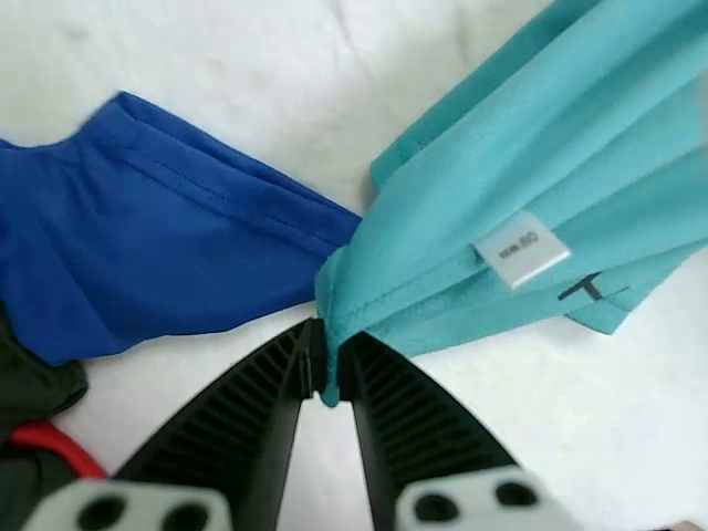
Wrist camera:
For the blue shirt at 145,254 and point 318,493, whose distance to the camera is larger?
Point 318,493
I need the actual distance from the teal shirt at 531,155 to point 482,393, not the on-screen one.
~97 mm
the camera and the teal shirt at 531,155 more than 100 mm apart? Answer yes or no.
Yes
